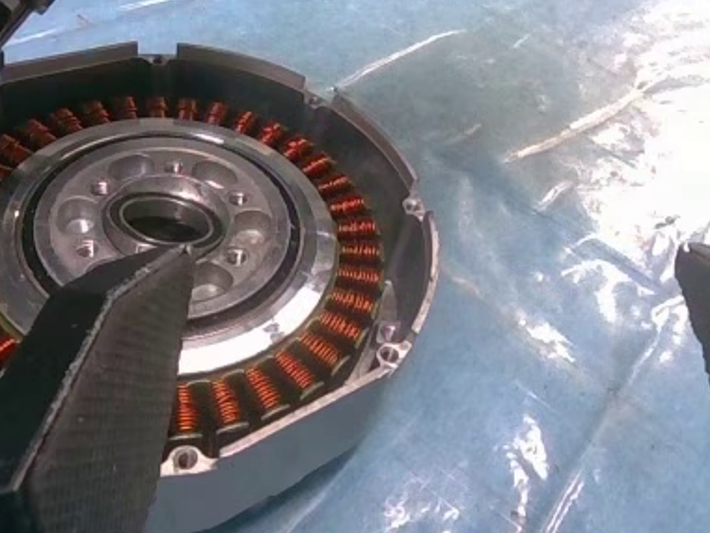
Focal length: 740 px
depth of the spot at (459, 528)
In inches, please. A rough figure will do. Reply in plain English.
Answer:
The spot at (459, 528) sits 5 in from the camera.
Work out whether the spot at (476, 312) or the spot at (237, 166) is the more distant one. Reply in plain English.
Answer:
Depth comparison of the spot at (476, 312) and the spot at (237, 166): the farther is the spot at (476, 312).
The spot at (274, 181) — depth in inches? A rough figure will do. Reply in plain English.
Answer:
Measured from the camera, the spot at (274, 181) is 5 in away.
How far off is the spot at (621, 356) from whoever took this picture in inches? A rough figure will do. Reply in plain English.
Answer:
In camera coordinates, the spot at (621, 356) has a depth of 6 in.
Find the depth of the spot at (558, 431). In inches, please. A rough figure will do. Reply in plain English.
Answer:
Seen from the camera, the spot at (558, 431) lies at a depth of 6 in.
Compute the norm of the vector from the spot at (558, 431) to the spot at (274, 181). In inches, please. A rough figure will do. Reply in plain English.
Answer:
Measured point to point, the spot at (558, 431) and the spot at (274, 181) are 3 in apart.
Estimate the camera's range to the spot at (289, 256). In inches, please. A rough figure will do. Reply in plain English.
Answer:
The distance between the lens and the spot at (289, 256) is 5 in.
